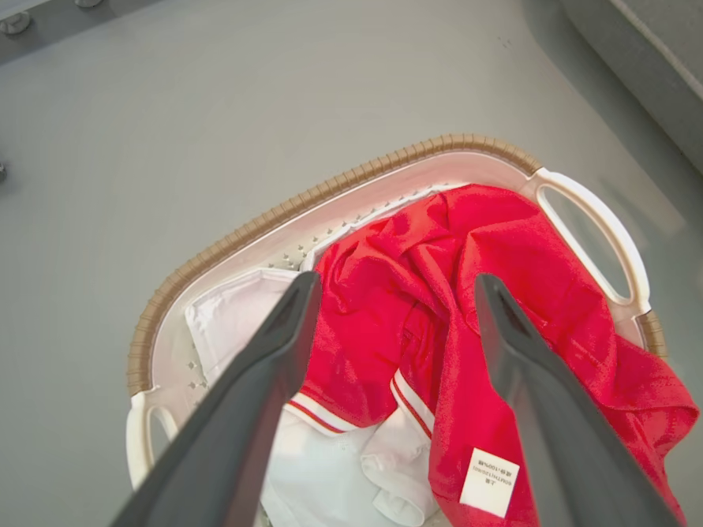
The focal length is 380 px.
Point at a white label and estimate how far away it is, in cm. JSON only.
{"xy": [488, 481], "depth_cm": 22.0}
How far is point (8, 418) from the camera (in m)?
0.34
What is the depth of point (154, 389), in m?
0.22
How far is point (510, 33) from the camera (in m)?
0.49
